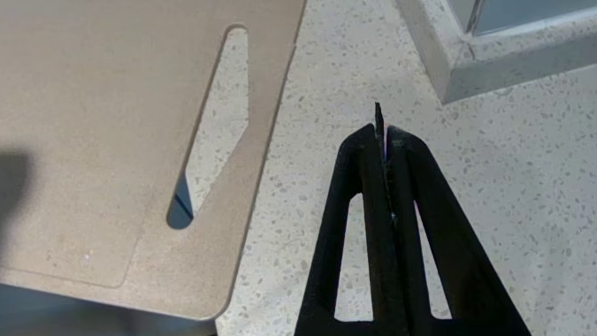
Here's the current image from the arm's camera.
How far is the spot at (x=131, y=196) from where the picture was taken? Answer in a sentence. In camera coordinates, the spot at (x=131, y=196) has a depth of 380 mm.
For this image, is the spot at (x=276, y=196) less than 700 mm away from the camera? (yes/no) yes
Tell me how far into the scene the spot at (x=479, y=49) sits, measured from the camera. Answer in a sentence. The depth of the spot at (x=479, y=49) is 358 mm.
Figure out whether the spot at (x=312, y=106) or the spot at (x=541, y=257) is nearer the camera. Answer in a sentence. Looking at the spot at (x=541, y=257) and the spot at (x=312, y=106), the camera sits closer to the spot at (x=541, y=257).
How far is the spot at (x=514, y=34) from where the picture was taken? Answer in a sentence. The photo places the spot at (x=514, y=34) at a depth of 361 mm.
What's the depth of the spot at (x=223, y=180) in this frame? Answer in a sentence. Along the camera's viewing axis, the spot at (x=223, y=180) is 383 mm out.
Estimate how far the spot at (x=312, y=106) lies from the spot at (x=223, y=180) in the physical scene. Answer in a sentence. The vector from the spot at (x=223, y=180) to the spot at (x=312, y=106) has a length of 82 mm.
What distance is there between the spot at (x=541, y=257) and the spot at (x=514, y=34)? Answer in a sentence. Between the spot at (x=541, y=257) and the spot at (x=514, y=34), the distance is 144 mm.
